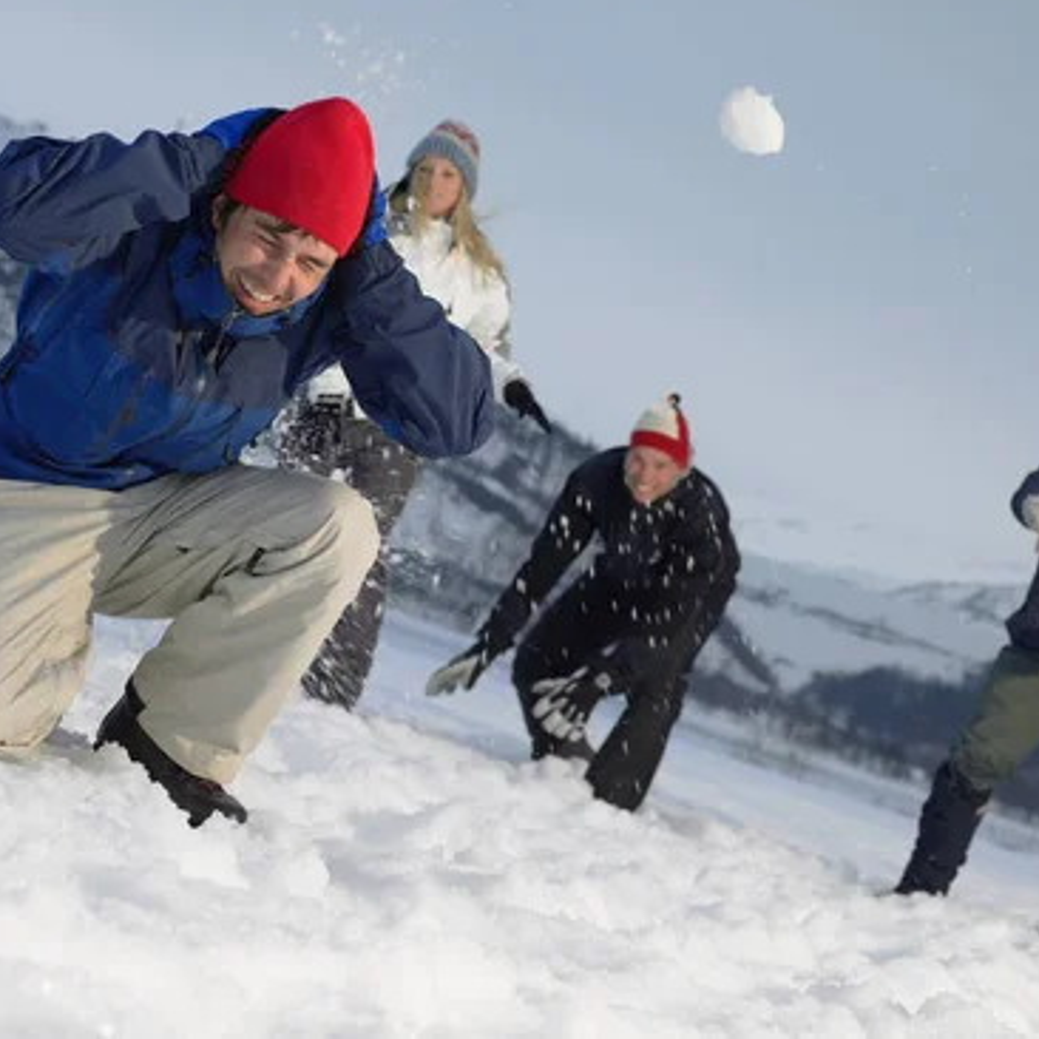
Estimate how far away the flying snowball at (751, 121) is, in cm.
516.8
